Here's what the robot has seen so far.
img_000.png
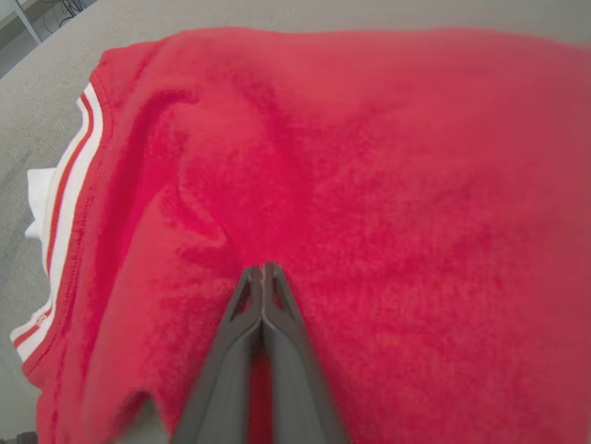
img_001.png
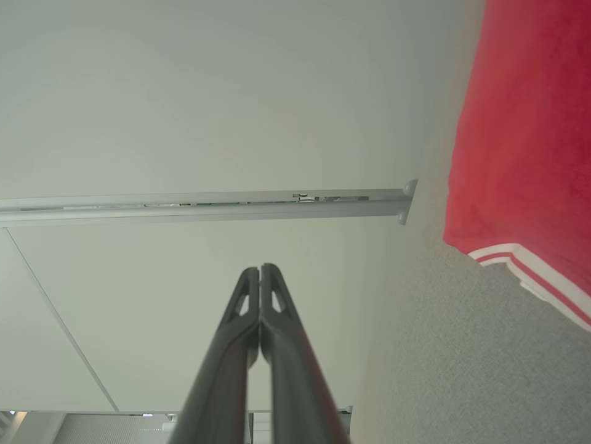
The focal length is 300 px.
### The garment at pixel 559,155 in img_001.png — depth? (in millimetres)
163

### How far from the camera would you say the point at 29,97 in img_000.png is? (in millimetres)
258

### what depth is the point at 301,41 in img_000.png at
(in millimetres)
143

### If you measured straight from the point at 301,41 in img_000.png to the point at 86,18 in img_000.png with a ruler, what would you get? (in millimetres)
342

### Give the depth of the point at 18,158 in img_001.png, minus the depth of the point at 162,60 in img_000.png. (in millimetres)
463

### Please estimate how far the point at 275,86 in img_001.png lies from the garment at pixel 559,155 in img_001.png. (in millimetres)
511

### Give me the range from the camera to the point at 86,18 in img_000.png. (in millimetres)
331

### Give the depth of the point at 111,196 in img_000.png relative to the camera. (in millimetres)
122

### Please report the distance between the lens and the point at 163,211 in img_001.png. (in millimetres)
701

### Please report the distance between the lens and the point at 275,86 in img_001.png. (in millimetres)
591

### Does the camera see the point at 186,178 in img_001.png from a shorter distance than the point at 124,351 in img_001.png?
Yes

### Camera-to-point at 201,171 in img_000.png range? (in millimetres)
117

